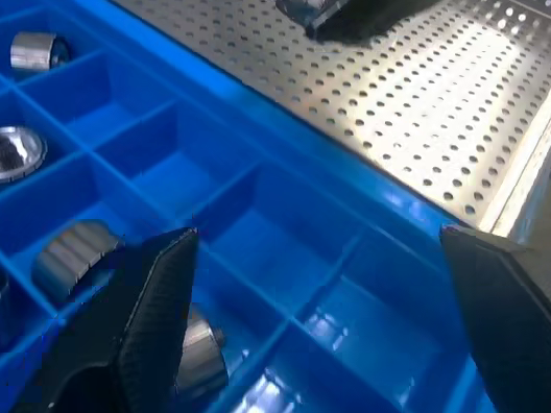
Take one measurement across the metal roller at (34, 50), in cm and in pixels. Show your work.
Physical size ~ 3.0 cm
Opposite edges: (11, 58), (65, 41)
Apparent size = sqrt((65 - 11)**2 + (58 - 41)**2) = 57 px
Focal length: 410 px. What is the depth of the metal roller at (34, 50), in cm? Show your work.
Depth = focal length * physical size / apparent size = 410 * 3.0 / 57 = 21.6 cm
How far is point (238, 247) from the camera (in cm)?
19.0
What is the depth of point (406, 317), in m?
0.178
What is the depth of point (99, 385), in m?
0.058
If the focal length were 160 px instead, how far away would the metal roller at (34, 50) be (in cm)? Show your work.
Depth = focal length * physical size / apparent size = 160 * 3.0 / 57 = 8.4 cm
